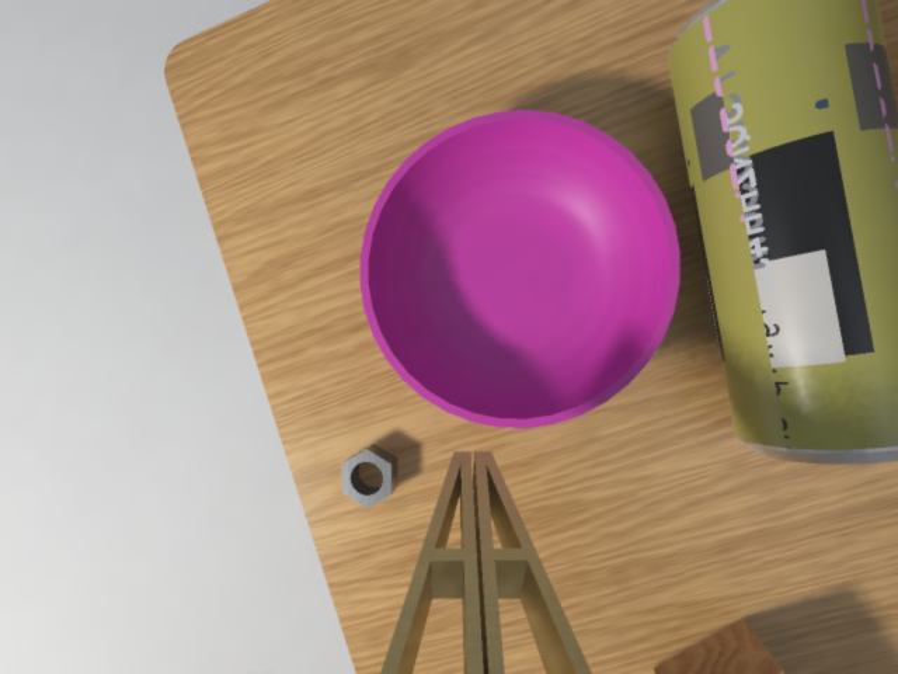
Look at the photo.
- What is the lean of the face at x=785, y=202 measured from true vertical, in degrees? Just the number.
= 59
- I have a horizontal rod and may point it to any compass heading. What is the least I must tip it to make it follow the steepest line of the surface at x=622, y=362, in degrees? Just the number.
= 67
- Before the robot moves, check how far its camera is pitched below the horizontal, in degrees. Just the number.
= 82
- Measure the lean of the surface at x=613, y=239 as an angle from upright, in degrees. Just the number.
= 49
